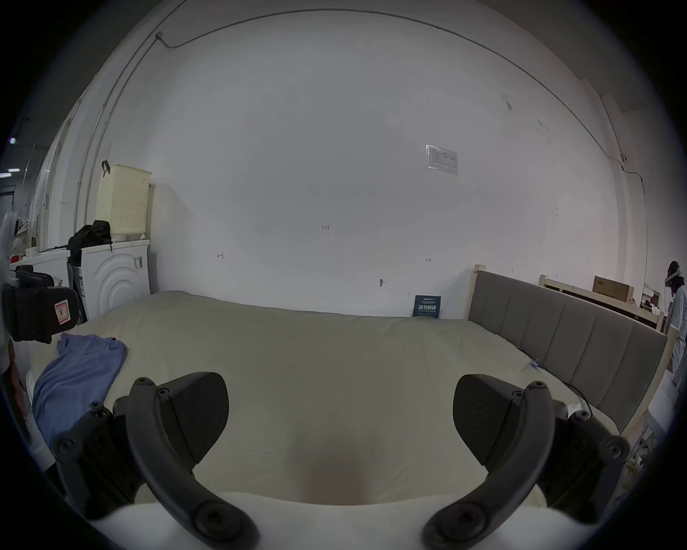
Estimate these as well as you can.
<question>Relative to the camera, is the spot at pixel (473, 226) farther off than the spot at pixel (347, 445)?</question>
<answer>Yes.</answer>
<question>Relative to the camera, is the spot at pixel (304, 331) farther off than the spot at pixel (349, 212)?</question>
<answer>No.</answer>
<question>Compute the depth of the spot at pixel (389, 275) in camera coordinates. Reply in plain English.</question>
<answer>Along the camera's viewing axis, the spot at pixel (389, 275) is 44.5 in out.</answer>
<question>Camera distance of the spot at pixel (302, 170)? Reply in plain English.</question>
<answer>The spot at pixel (302, 170) sits 40.1 in from the camera.</answer>
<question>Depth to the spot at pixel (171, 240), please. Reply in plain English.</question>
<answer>The distance from the camera to the spot at pixel (171, 240) is 41.6 in.</answer>
